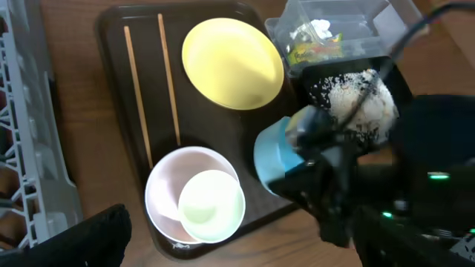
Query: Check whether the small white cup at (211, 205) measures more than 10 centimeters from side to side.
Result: no
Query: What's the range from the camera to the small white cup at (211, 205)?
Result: 27 centimeters
